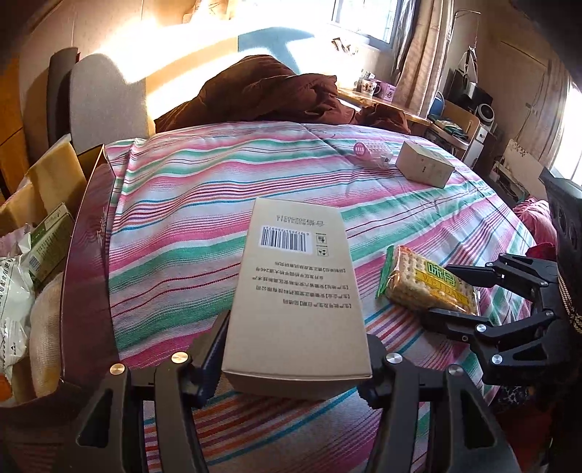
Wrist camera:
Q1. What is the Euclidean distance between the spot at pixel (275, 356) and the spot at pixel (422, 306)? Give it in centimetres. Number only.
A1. 12.4

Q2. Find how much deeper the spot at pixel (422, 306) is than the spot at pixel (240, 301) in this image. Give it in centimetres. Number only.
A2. 5.5

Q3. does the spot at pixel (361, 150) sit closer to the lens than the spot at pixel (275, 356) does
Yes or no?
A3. no

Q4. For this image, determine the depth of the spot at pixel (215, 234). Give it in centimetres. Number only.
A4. 17.1

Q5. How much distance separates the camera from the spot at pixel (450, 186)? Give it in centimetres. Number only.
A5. 34.9

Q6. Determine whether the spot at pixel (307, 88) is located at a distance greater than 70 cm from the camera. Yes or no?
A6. no

